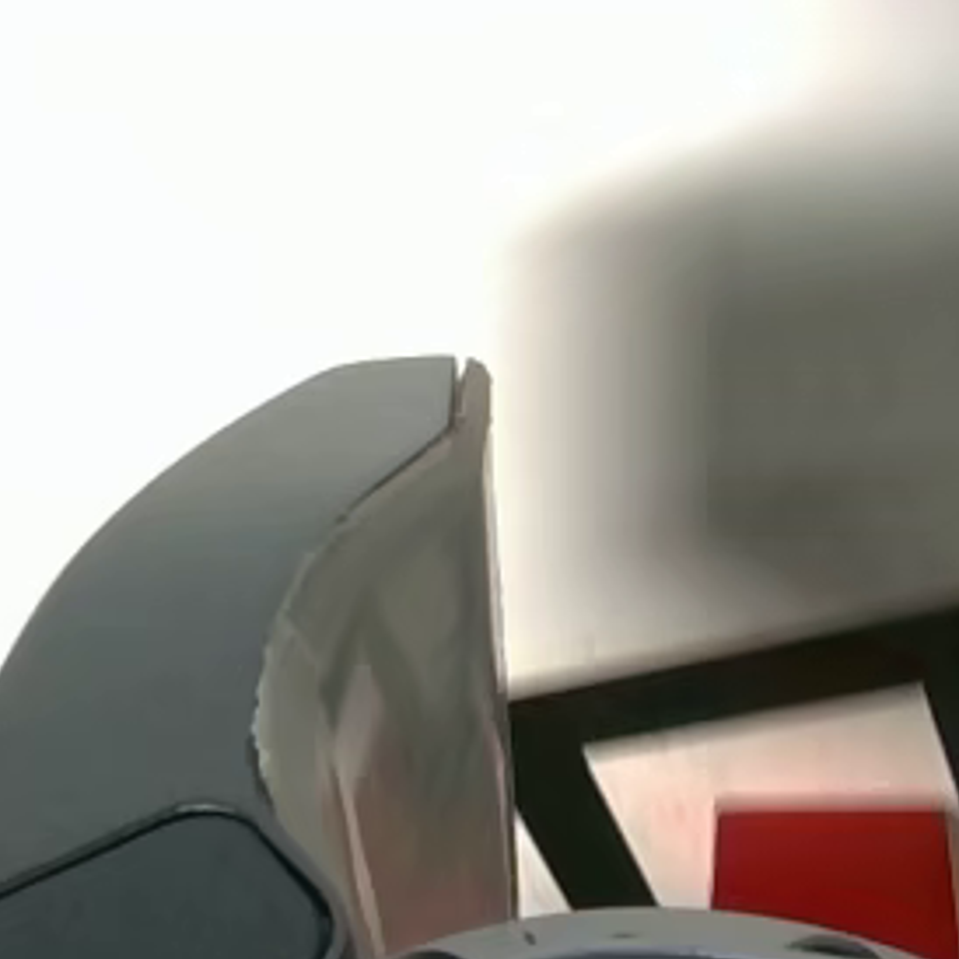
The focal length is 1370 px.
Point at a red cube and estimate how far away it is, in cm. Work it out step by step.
Position in the image: (838, 876)
Endpoints: (715, 871), (953, 883)
Size in pixels = sqrt((953 - 715)**2 + (883 - 871)**2) = 238 px
Real size ~ 4.1 cm
Distance from the camera = focal length * real size / size in pixels = 1370 * 4.1 / 238 = 23.6 cm
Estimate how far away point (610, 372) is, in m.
0.206
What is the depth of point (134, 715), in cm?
8.0
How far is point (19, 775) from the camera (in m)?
0.078
